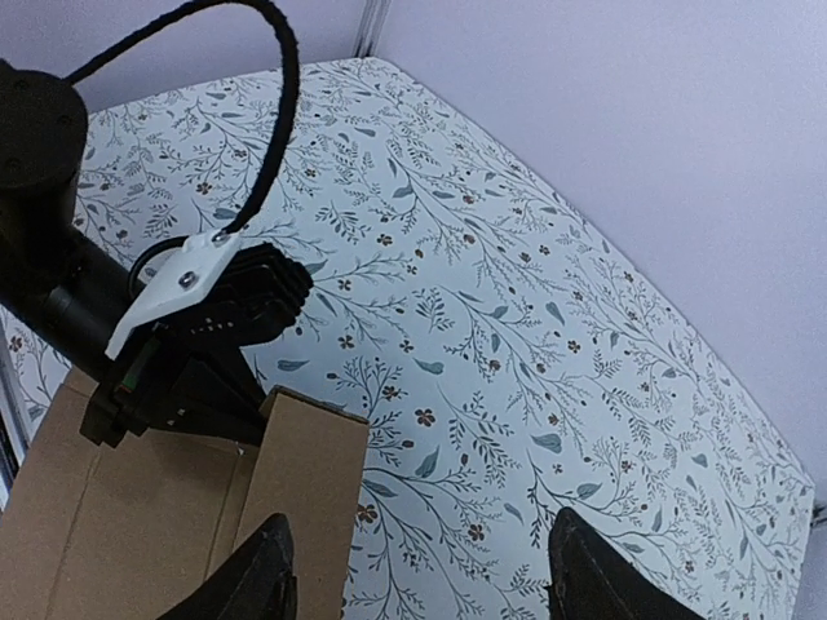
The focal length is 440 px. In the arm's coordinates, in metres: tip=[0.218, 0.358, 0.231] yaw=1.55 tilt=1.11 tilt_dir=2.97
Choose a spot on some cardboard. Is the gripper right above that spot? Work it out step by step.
Cardboard: at (113, 532)
Spot straight below the gripper: (354, 562)
Offset right in the picture: about -0.135 m
Offset up in the picture: about 0.000 m
Picture right, in the arm's axes = (cos(yaw), sin(yaw)) = (cos(1.55), sin(1.55)) = (0.021, 1.000)
Picture up, in the arm's axes = (-sin(yaw), cos(yaw)) = (-1.000, 0.021)
Move = offset right * picture right + offset up * picture up = -0.135 * (0.021, 1.000) + 0.000 * (-1.000, 0.021) = (-0.003, -0.135) m
New position = tip + move = (0.218, 0.358) + (-0.003, -0.135) = (0.215, 0.223) m
Length of the move = sqrt((-0.003)^2 + (-0.135)^2) = 0.135 m
Lined up (within 0.02 m)? 0.135 >= 0.02, so no
